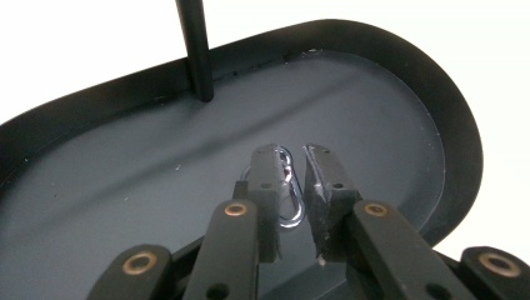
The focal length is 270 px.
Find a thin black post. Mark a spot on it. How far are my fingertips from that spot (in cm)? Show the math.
Where the fingertips would meet: pixel (288, 168), depth ≈ 11.4 cm
Thin black post: pixel (195, 50), depth ≈ 14.5 cm
Ahead = object depth - fingertip depth = 14.5 - 11.4 = 3.1 cm
Right of the fingertips ≈ -4.7 cm
Down from the fingertips ≈ -6.1 cm
Distance = sqrt(ahead^2 + right^2 + down^2) = sqrt(3.1^2 + (-4.7)^2 + (-6.1)^2) = 8.3 cm
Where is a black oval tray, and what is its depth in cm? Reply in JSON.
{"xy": [450, 125], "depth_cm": 18.7}
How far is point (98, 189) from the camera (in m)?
0.153
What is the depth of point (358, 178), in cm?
17.7
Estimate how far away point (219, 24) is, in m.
0.210
